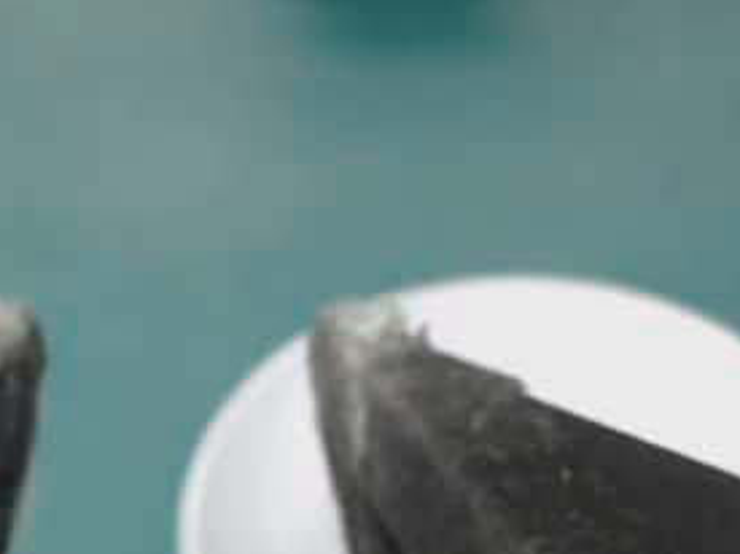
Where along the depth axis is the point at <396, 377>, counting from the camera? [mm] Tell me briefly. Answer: The depth of the point at <396, 377> is 132 millimetres.
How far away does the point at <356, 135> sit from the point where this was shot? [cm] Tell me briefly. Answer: In camera coordinates, the point at <356, 135> has a depth of 62.7 centimetres.
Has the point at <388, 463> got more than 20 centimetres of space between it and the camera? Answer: no
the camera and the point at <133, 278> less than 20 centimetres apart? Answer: no
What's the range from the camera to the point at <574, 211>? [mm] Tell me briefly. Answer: The point at <574, 211> appears at a camera distance of 587 millimetres.
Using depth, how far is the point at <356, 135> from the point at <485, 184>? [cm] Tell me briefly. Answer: The estimated distance from the point at <485, 184> to the point at <356, 135> is 5.4 centimetres.
